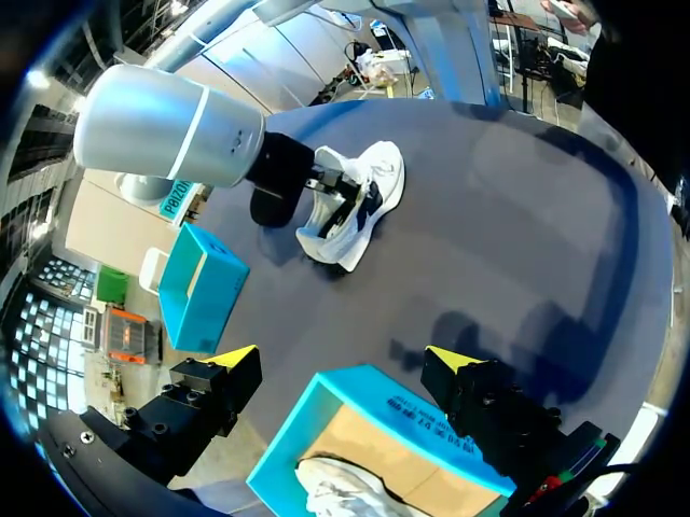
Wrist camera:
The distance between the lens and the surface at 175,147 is 13 cm.
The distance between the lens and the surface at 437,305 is 33 cm.
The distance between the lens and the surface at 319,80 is 208 cm.
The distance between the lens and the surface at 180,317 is 62 cm.
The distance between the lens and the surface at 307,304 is 46 cm.
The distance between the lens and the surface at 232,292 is 57 cm.
